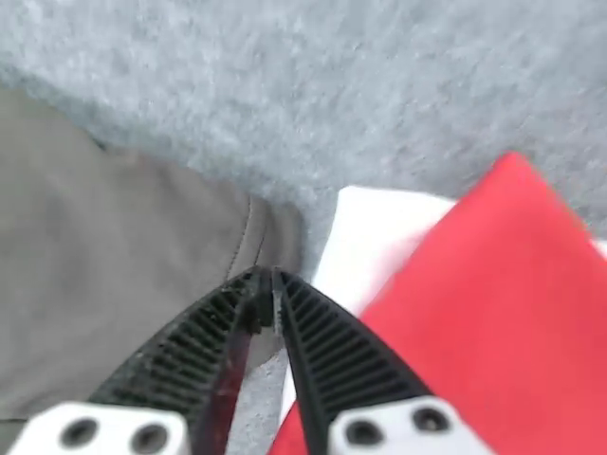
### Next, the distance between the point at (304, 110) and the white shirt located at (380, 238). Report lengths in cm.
5.6cm

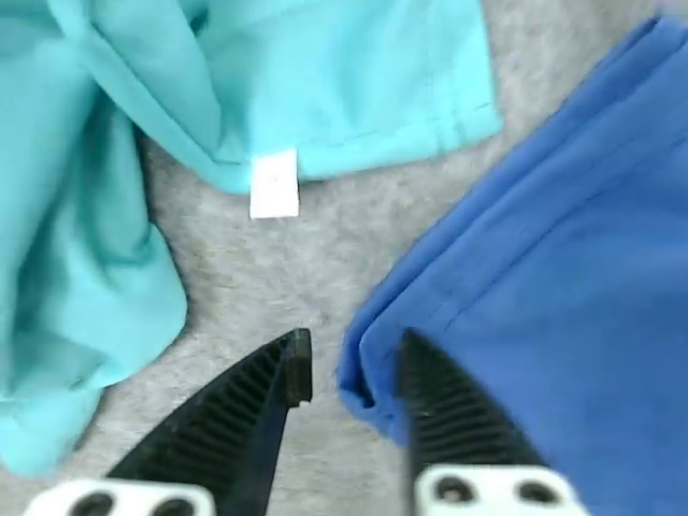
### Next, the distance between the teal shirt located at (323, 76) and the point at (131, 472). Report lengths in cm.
10.4cm

